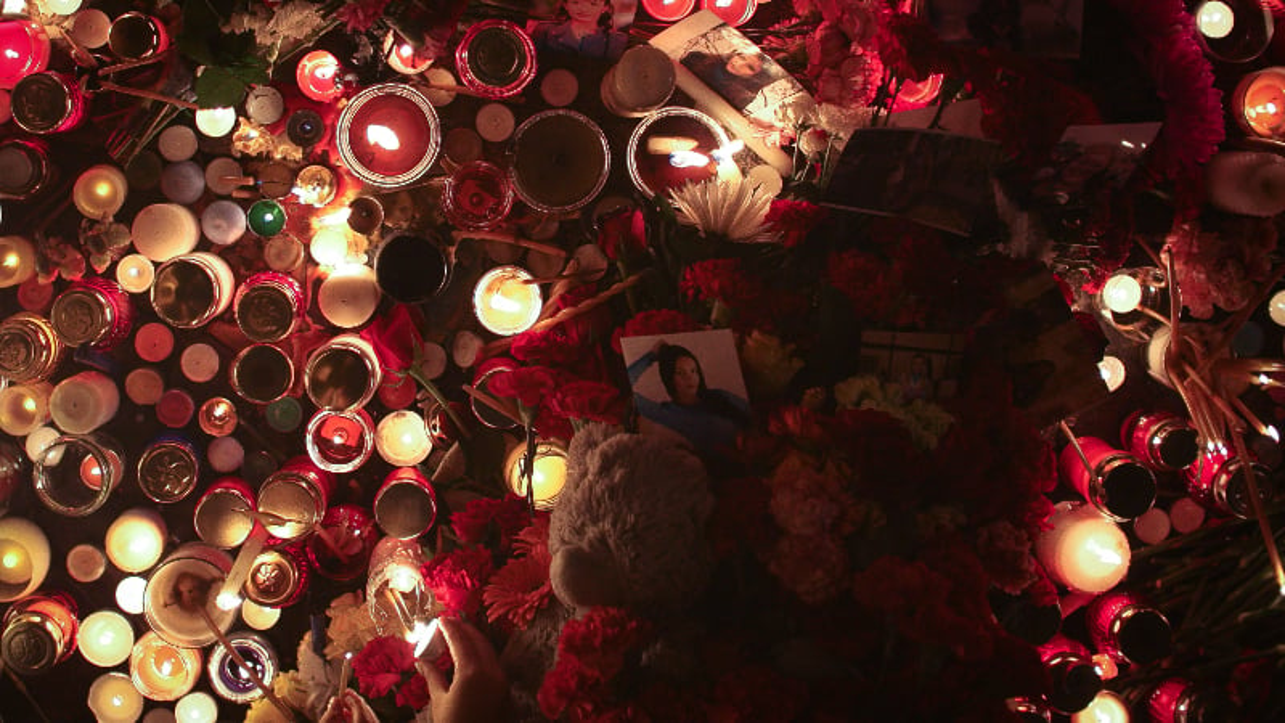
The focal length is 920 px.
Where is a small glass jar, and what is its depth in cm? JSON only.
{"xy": [77, 473], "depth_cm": 96.1}
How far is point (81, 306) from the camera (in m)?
0.945
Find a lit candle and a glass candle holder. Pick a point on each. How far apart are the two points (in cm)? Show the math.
Lit candle: pixel (1083, 548), depth ≈ 87.6 cm
Glass candle holder: pixel (389, 135), depth ≈ 91.7 cm
Difference across the image ≈ 78.1 cm
Depth difference = 91.7 − 87.6 = 4.1 cm
Distance = √(difference across the image² + depth difference²) = √(78.1² + 4.1²) = 78.2 cm
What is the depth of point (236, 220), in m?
0.976
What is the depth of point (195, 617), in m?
0.927
